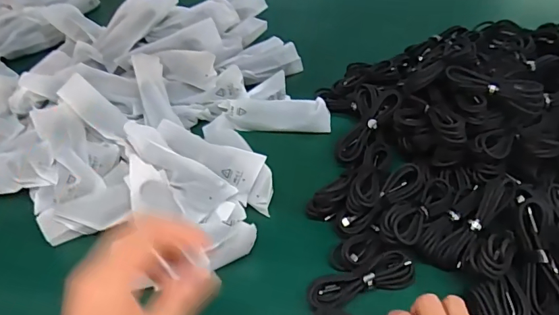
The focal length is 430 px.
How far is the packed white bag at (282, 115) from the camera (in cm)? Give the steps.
Edge pixels: (226, 114), (330, 114)
Real size ≈ 14.4 cm
Apparent size = 330 - 226 = 104 px
Depth = focal length * real size / apparent size = 430 * 14.4 / 104 = 59.5 cm
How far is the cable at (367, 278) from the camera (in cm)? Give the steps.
Edge pixels: (309, 305), (414, 265)
Real size ≈ 11.2 cm
Apparent size = sqrt((414 - 309)^2 + (305 - 265)^2) = 112 px
Depth = focal length * real size / apparent size = 430 * 11.2 / 112 = 43.0 cm
